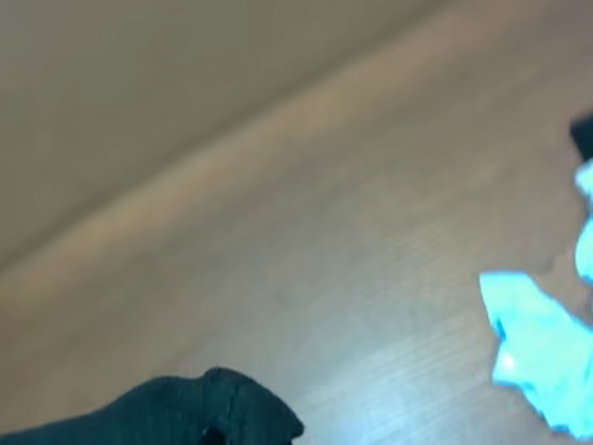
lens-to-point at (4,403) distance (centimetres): 66
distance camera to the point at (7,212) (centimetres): 72
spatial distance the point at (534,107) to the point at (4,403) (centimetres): 73
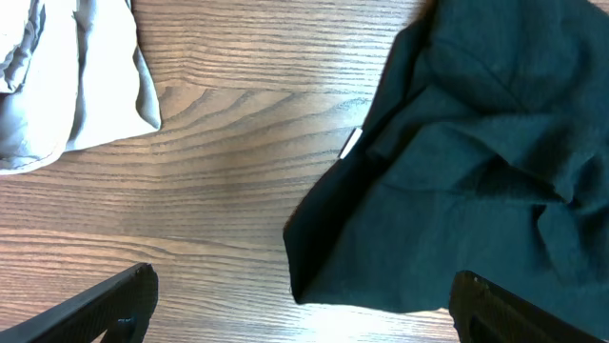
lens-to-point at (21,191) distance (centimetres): 25
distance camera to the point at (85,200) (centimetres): 25
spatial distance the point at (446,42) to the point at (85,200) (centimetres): 31
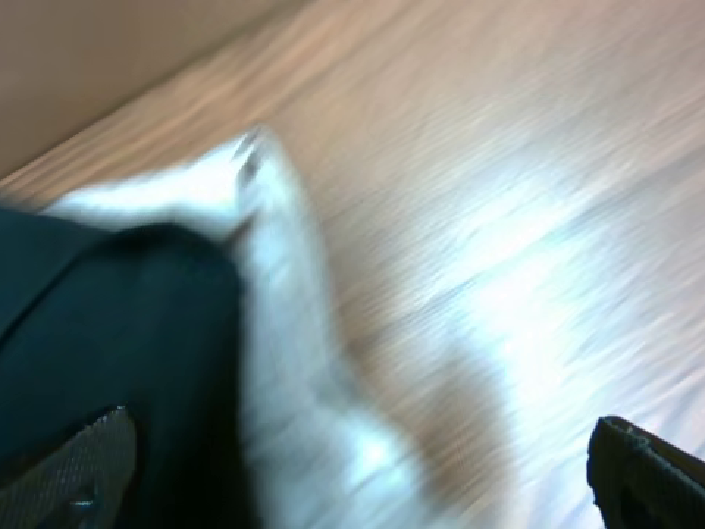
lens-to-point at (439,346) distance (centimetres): 22
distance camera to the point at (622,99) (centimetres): 22
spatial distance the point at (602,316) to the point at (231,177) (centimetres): 17
